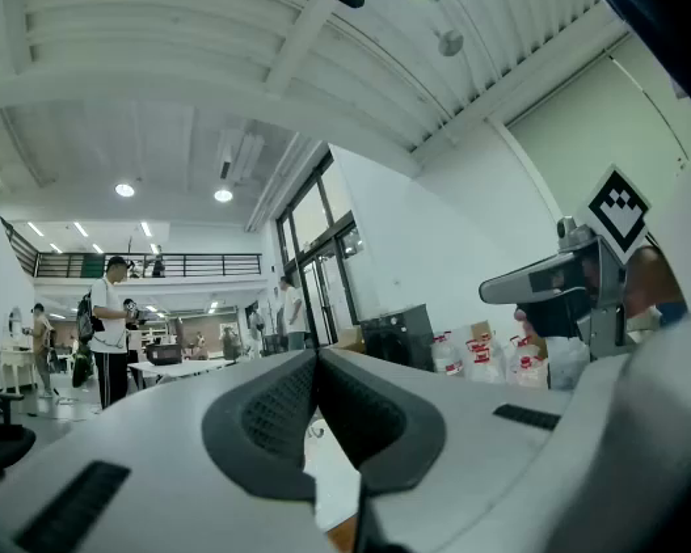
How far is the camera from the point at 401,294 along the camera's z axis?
292.5cm

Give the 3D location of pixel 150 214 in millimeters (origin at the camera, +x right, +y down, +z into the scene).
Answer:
(-6423, -1924, 4500)

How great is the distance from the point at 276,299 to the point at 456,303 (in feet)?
16.453

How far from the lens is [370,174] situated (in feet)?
11.015

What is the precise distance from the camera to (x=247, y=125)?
329.8cm

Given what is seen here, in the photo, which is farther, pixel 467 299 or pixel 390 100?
pixel 467 299

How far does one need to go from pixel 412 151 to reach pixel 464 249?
1.584 meters

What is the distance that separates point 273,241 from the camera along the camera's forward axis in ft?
19.983

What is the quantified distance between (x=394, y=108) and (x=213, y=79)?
189.8 cm

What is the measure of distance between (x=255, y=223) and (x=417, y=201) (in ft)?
18.121

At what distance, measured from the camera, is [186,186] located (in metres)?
4.280

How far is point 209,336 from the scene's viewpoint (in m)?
5.439

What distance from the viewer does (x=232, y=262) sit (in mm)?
6149

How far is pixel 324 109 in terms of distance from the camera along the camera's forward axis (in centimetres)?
146.8

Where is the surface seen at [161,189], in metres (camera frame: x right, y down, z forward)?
(-5.302, -2.449, 3.969)

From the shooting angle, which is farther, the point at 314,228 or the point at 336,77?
the point at 314,228

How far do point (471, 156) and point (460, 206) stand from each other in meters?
0.678

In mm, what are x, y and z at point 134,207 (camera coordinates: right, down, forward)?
(-6684, -2040, 3994)

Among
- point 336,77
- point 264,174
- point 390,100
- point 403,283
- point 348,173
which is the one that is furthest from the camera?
point 264,174

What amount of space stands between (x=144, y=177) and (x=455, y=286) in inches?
289.97

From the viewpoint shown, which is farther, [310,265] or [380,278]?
[310,265]

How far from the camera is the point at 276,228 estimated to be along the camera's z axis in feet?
20.704

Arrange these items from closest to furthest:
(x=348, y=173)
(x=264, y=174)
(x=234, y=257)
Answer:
1. (x=348, y=173)
2. (x=264, y=174)
3. (x=234, y=257)
